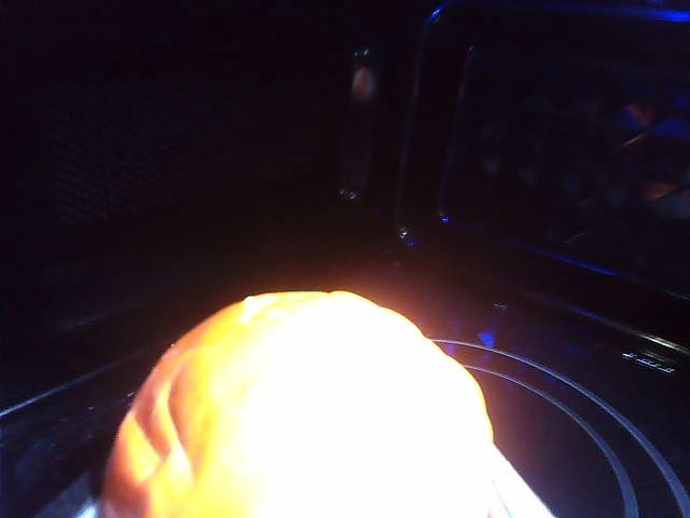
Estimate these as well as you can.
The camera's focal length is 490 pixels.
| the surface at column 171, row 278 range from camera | 9.6 inches. |
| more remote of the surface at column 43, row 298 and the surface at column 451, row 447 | The surface at column 43, row 298. |
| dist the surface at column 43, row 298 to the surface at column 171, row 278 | 2.3 inches. |
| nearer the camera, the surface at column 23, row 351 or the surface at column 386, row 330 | The surface at column 386, row 330. |
